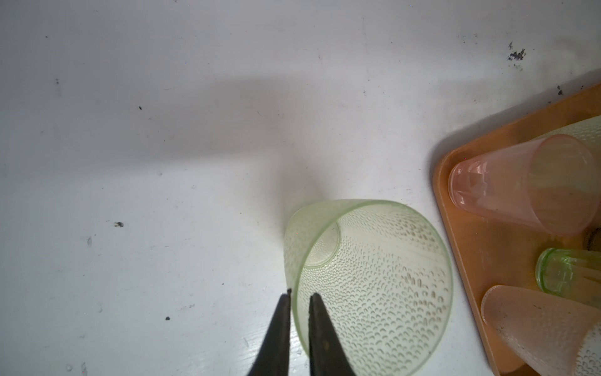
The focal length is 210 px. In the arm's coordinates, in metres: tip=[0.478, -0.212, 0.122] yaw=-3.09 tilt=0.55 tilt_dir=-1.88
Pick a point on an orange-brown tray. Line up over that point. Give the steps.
Orange-brown tray: pixel (497, 249)
Going straight down, the gripper lands at: (273, 247)
Offset right in the picture ≈ 0.259 m
Offset up in the picture ≈ -0.015 m
Picture right, in the arm's axes = (cos(yaw), sin(yaw)) = (cos(-3.09), sin(-3.09)) = (-0.999, -0.052)
Picture up, in the arm's axes = (-sin(yaw), cos(yaw)) = (0.052, -0.999)
Move = offset right · picture right + offset up · picture up = 0.259 · (-0.999, -0.052) + (-0.015) · (0.052, -0.999) = (-0.260, 0.002) m
New position = tip + move = (0.478, -0.212) + (-0.260, 0.002) = (0.218, -0.210) m
Distance to move = √((-0.260)² + 0.002²) = 0.260 m
Lined up before moving (within 0.02 m)? 0.260 ≥ 0.02, so no
